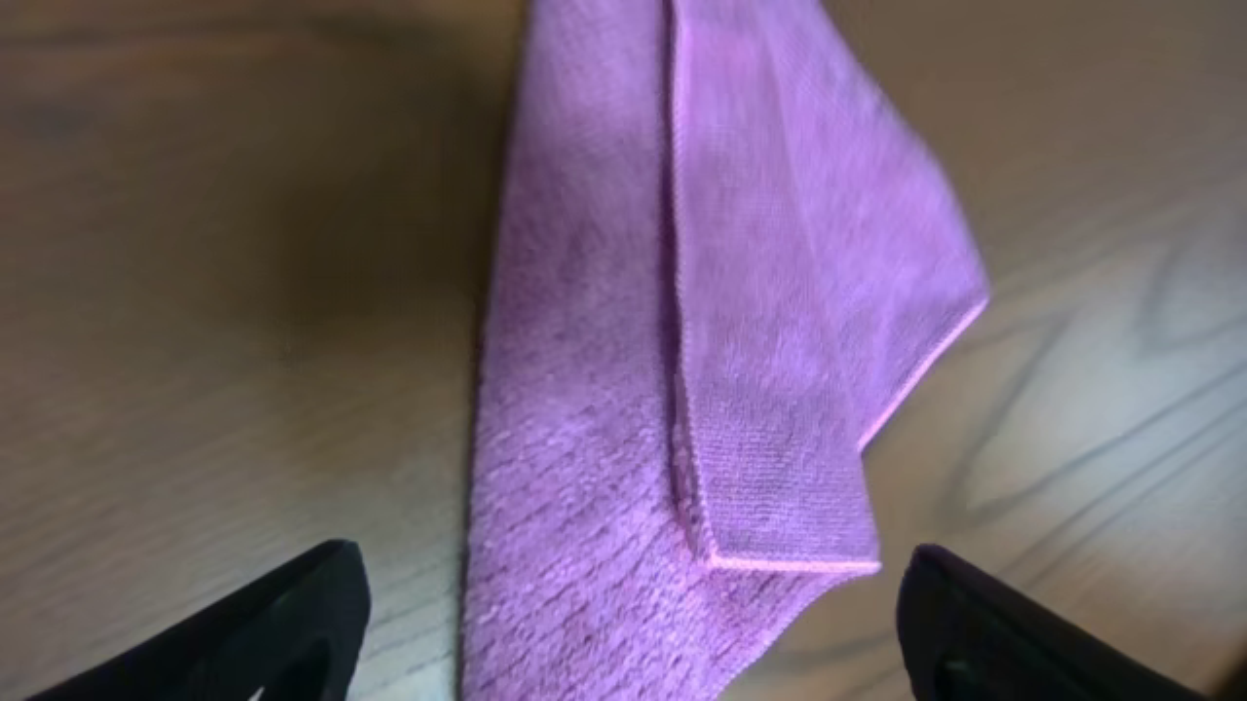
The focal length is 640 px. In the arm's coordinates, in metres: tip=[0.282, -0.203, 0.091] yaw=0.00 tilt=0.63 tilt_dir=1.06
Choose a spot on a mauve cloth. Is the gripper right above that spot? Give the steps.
Mauve cloth: at (743, 283)
Where the gripper would land: (514, 492)
Offset right in the image ≈ 0.072 m
Offset up in the image ≈ 0.065 m
Image right, in the arm's axes = (cos(yaw), sin(yaw)) = (cos(0.00), sin(0.00)) = (1.000, 0.000)
Image up, in the arm's axes = (-sin(yaw), cos(yaw)) = (0.000, 1.000)
Move = offset right × image right + offset up × image up = 0.072 × (1.000, 0.000) + 0.065 × (0.000, 1.000) = (0.072, 0.065) m
Target = tip + move = (0.282, -0.203) + (0.072, 0.065) = (0.354, -0.138) m
Distance to move = √(0.072² + 0.065²) = 0.097 m
Lined up (within 0.02 m)? 0.097 ≥ 0.02, so no
